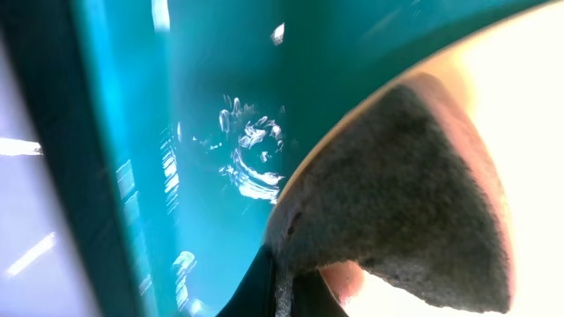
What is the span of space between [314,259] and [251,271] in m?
0.02

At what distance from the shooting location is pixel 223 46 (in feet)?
0.28

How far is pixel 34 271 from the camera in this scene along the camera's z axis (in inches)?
6.18

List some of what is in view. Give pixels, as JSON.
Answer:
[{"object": "sponge", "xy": [397, 195]}]

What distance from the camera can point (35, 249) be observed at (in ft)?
0.48

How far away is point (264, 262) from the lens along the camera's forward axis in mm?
78

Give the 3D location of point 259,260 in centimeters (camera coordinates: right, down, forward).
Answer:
(-0.7, 2.8, 8.1)

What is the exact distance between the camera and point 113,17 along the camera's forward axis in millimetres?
85

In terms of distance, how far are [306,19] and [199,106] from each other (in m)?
0.04

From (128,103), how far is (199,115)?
25 millimetres

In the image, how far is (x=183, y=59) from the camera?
88 mm

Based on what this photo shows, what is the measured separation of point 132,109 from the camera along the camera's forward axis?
0.10m

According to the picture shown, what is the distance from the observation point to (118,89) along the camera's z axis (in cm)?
9.5

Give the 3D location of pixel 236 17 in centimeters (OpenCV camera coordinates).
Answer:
(-1.3, -4.0, 8.1)
